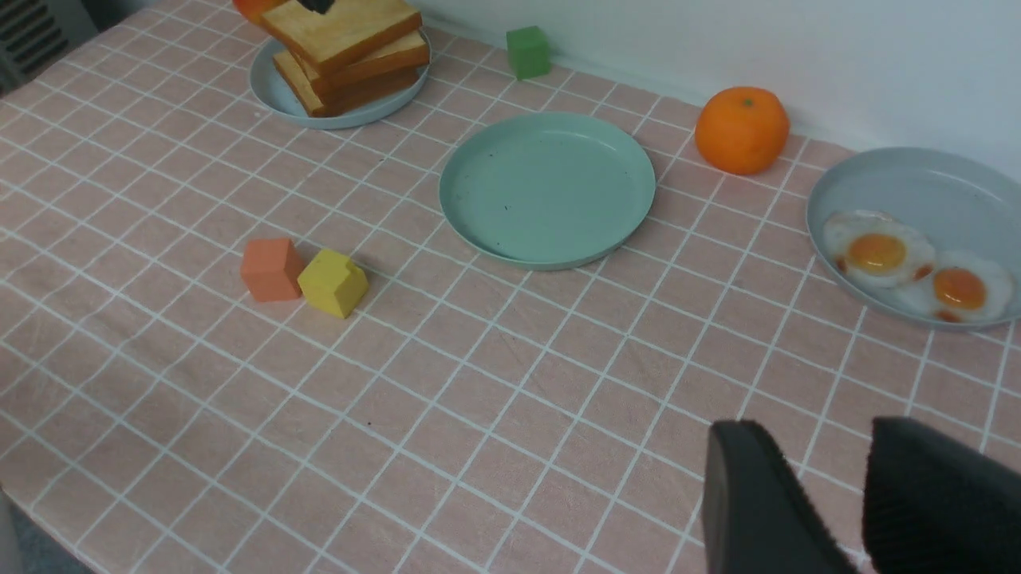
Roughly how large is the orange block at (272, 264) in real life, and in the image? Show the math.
Physical span ≈ 4.9 cm
Opposite edges: (271, 239), (274, 300)
Span in pixels = sqrt((274 - 271)^2 + (300 - 239)^2) = 61 px
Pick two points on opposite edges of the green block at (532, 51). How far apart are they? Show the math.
Physical span ≈ 4.1 cm
Opposite edges: (508, 56), (549, 48)
Span in pixels = sqrt((549 - 508)^2 + (56 - 48)^2) = 42 px
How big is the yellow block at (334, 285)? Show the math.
Physical span ≈ 4.7 cm
Opposite edges: (309, 264), (357, 303)
Span in pixels = sqrt((357 - 309)^2 + (303 - 264)^2) = 62 px
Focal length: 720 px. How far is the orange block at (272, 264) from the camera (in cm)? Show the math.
Depth = focal length * physical span / span in pixels = 720 * 4.9 / 61 = 57.8 cm
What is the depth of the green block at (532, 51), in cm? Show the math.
Depth = focal length * physical span / span in pixels = 720 * 4.1 / 42 = 70.3 cm
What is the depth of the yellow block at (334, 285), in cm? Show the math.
Depth = focal length * physical span / span in pixels = 720 * 4.7 / 62 = 54.6 cm
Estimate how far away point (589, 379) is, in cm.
52.2
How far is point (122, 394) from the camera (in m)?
0.545
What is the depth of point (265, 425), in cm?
52.0
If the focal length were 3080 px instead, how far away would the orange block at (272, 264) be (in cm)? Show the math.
Depth = focal length * physical span / span in pixels = 3080 * 4.9 / 61 = 247.4 cm
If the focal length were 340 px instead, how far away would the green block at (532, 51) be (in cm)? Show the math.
Depth = focal length * physical span / span in pixels = 340 * 4.1 / 42 = 33.2 cm
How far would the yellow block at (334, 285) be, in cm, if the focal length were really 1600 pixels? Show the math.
Depth = focal length * physical span / span in pixels = 1600 * 4.7 / 62 = 121.3 cm
